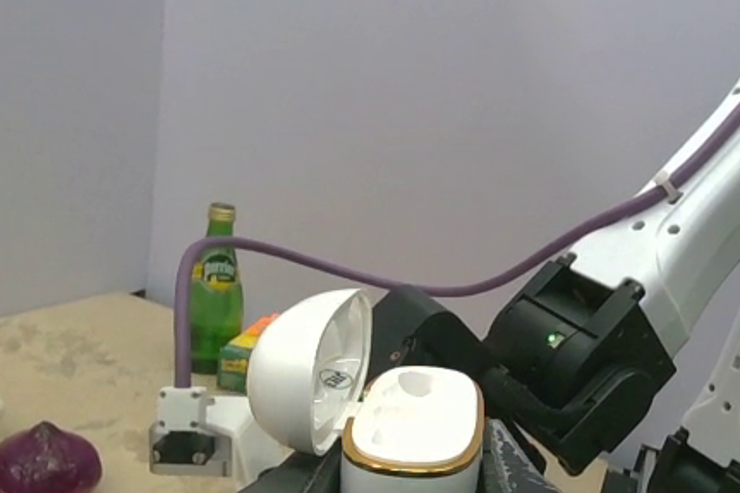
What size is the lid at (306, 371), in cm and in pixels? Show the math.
True size ≈ 2.7 cm
Edge pixels: (294, 449), (320, 294)
Size in pixels = sqrt((320 - 294)^2 + (449 - 294)^2) = 157 px
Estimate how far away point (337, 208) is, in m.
0.85
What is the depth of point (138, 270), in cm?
96.0
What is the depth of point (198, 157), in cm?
90.2
